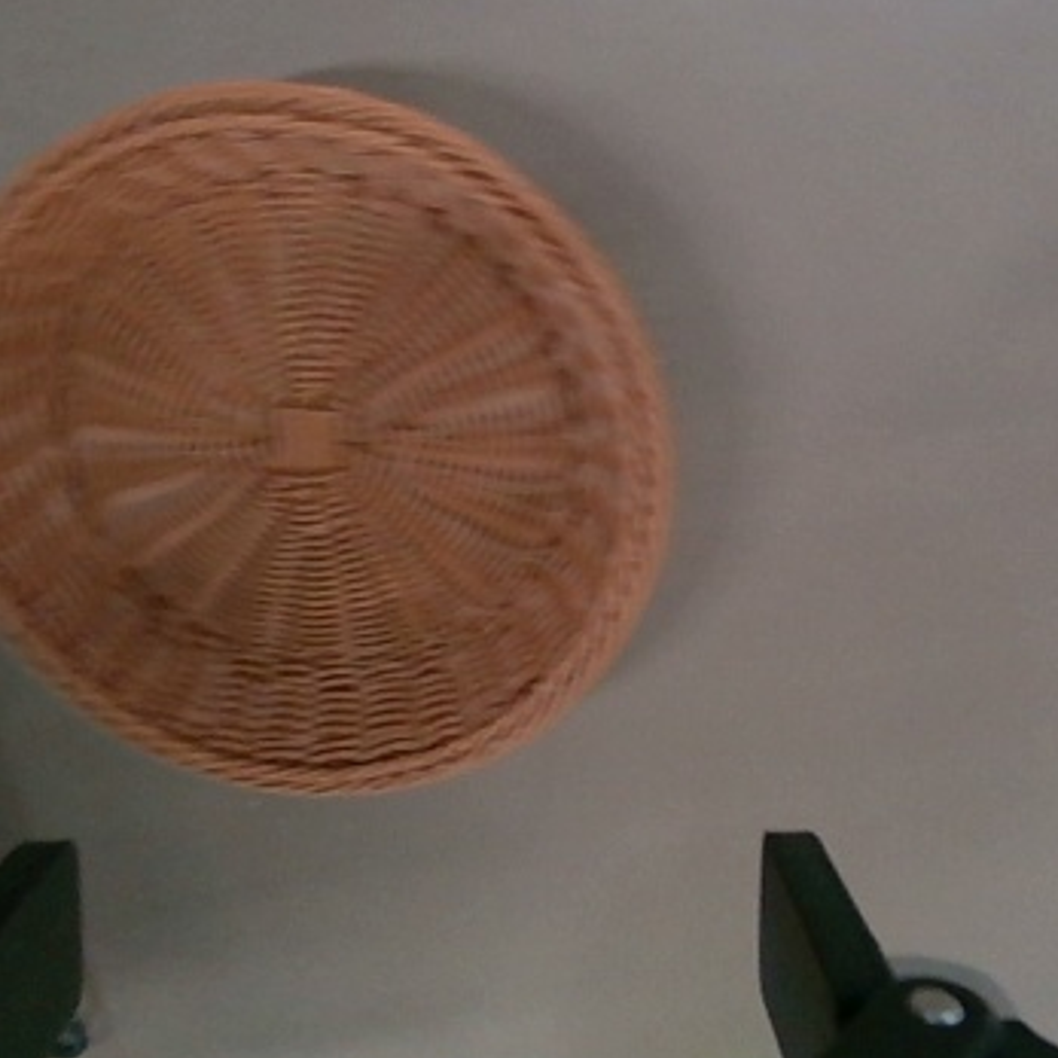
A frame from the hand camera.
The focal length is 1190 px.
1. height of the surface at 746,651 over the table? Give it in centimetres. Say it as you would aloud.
Zero centimetres
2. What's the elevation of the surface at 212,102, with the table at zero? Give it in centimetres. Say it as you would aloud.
Six centimetres
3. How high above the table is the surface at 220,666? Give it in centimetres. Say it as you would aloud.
Two centimetres
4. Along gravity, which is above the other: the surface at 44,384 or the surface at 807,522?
The surface at 44,384
